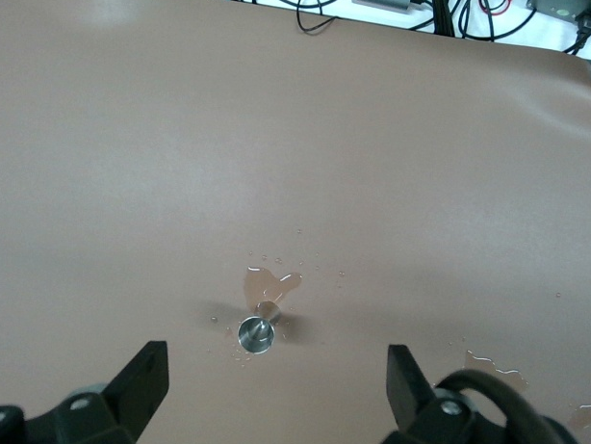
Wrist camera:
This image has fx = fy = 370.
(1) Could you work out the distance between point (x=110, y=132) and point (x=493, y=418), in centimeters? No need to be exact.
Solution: 77 centimeters
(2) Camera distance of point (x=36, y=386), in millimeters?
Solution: 614 millimeters
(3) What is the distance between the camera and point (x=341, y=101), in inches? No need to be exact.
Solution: 23 inches
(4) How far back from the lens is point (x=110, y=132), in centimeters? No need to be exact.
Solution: 61 centimeters
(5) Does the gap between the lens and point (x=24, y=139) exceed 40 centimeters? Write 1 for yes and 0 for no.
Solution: 1
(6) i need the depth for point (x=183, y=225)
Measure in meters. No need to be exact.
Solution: 0.60 meters
